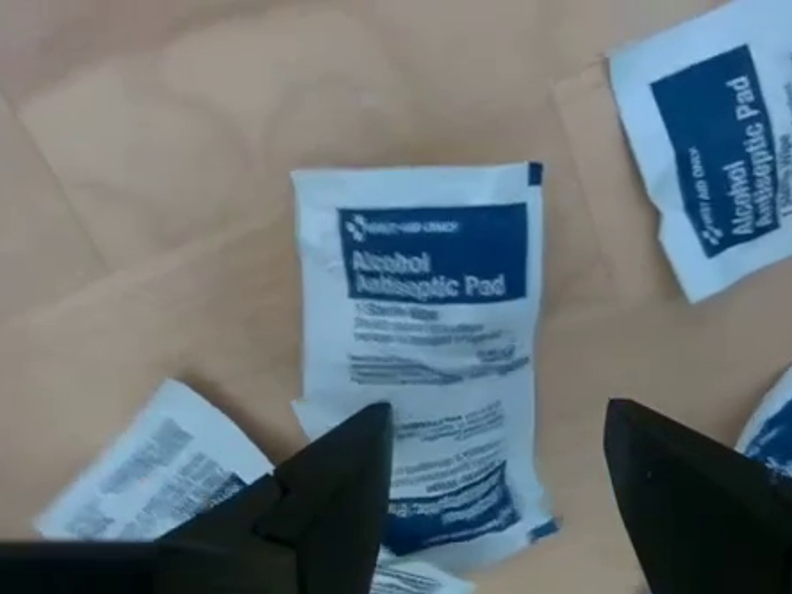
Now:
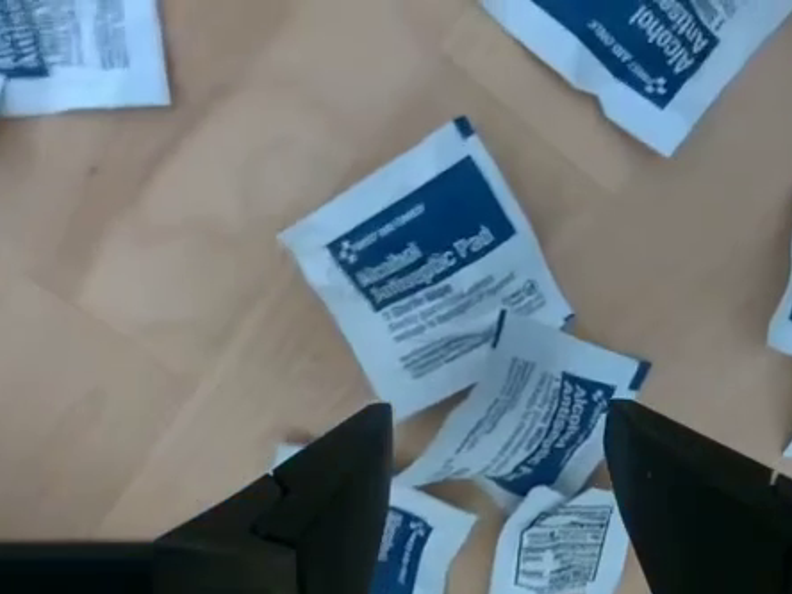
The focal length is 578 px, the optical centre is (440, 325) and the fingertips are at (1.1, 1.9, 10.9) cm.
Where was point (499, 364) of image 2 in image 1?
[442, 410]
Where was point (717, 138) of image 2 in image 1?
[736, 308]
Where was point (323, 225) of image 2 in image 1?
[347, 188]
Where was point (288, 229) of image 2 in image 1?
[307, 170]
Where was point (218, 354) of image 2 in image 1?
[159, 252]
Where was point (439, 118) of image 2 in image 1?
[516, 153]
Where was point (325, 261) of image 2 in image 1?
[328, 223]
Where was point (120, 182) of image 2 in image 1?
[145, 21]
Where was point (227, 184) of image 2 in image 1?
[268, 91]
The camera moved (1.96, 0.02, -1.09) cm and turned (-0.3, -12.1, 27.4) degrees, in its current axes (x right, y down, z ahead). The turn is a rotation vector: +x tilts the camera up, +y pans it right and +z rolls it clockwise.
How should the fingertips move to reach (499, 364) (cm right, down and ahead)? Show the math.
Same point in image 1: (442, 410)
Lens distortion: small
Corrected for the turn = (442, 410) rotated by (0.3, 12.1, -27.4) degrees = (601, 369)
Parallax in x = 601 - 499 = 102 px
Pixels from centre = 601 - 440 = 161 px
Depth = (focal length × move right - pixels from centre × move ahead) / parallax = (578 × 1.96 - 161 × (-1.09)) / 102 = (1132.88 - (-175.49)) / 102 = 1308.37 / 102 = 12.8 cm
Right of the camera = (x - centre x) × depth / focal length = (499 - 440) × 12.8 / 578 = 1.3 cm
Down from the camera = (y - centre y) × depth / focal length = (364 - 325) × 12.8 / 578 = 0.9 cm
Offset = (right, down, depth) - fingertips = (1.3, 0.9, 12.8) - (1.1, 1.9, 10.9) = (0.2, -1.0, 1.9) cm
Would closing now pinch that exact spot? no
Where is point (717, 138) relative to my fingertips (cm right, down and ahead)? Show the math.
Same point in image 1: (736, 308)
Lens distortion: small
Corrected for the turn = (736, 308) rotated by (0.3, 12.1, -27.4) degrees = (856, 118)
Parallax in x = 856 - 717 = 139 px
Pixels from centre = 856 - 440 = 416 px
Depth = (focal length × move right - pixels from centre × move ahead) / parallax = (578 × 1.96 - 416 × (-1.09)) / 139 = (1132.88 - (-453.44)) / 139 = 1586.32 / 139 = 11.4 cm
Right of the camera = (x - centre x) × depth / focal length = (717 - 440) × 11.4 / 578 = 5.5 cm
Down from the camera = (y - centre y) × depth / focal length = (138 - 325) × 11.4 / 578 = -3.7 cm
Offset = (right, down, depth) - fingertips = (5.5, -3.7, 11.4) - (1.1, 1.9, 10.9) = (4.4, -5.6, 0.5) cm
Would closing now pinch that exact spot? no
